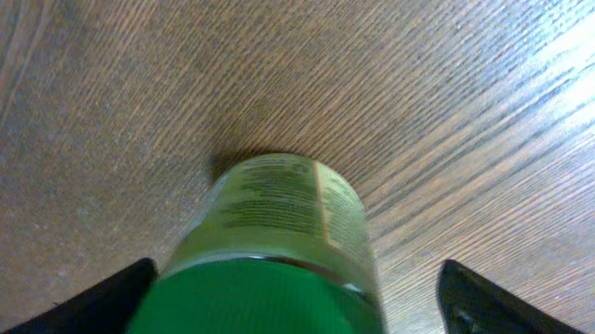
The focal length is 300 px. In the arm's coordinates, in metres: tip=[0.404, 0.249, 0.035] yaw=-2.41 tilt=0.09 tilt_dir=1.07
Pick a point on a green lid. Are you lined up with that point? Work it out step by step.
Green lid: pixel (234, 296)
Going straight down, the gripper lands at: (303, 203)
Offset right in the picture ~ -0.009 m
Offset up in the picture ~ 0.023 m, after correcting for the viewing angle (in raw pixels, the point is below the landing spot)
Picture right, in the arm's axes = (cos(yaw), sin(yaw)) = (cos(-2.41), sin(-2.41)) = (-0.744, -0.668)
Picture up, in the arm's axes = (-sin(yaw), cos(yaw)) = (0.668, -0.744)
Move = offset right * picture right + offset up * picture up = -0.009 * (-0.744, -0.668) + 0.023 * (0.668, -0.744) = (0.022, -0.011) m
Target = tip + move = (0.404, 0.249) + (0.022, -0.011) = (0.426, 0.238) m
Length of the move = sqrt(0.022**2 + (-0.011)**2) = 0.025 m
Lined up (within 0.02 m)? 0.025 >= 0.02, so no
